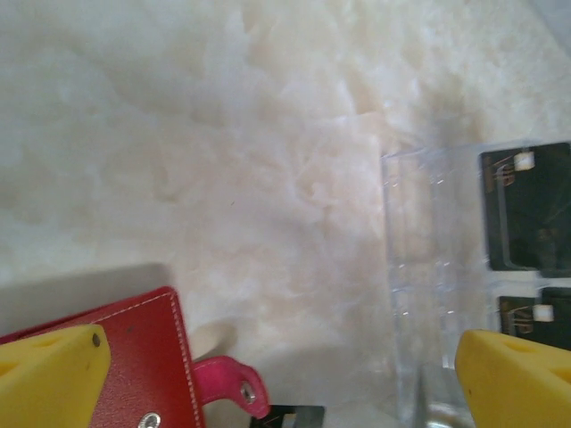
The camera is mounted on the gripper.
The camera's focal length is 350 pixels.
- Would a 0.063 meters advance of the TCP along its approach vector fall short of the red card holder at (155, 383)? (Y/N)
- N.
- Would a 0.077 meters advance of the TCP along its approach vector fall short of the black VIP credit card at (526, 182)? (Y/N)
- Y.
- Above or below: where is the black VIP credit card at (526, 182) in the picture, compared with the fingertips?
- Above.
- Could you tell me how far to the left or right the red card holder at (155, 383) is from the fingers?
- Left by 0.053 meters.
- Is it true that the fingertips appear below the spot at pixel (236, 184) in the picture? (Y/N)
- Y.
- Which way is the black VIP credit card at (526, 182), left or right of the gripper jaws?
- Right.
